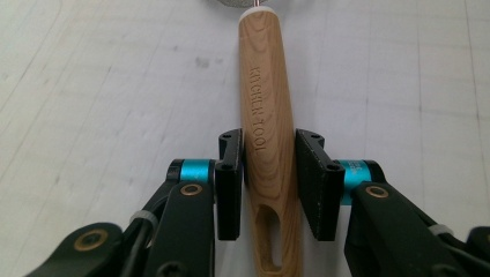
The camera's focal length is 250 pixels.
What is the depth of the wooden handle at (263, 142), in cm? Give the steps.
Physical size ~ 1.8 cm
Edge pixels: (245, 144), (294, 140)
Size in pixels = sqrt((294 - 245)**2 + (144 - 140)**2) = 49 px
Distance = focal length * physical size / size in pixels = 250 * 1.8 / 49 = 9.2 cm
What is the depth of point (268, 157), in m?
0.086
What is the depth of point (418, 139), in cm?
11.3
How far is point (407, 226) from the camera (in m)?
0.054
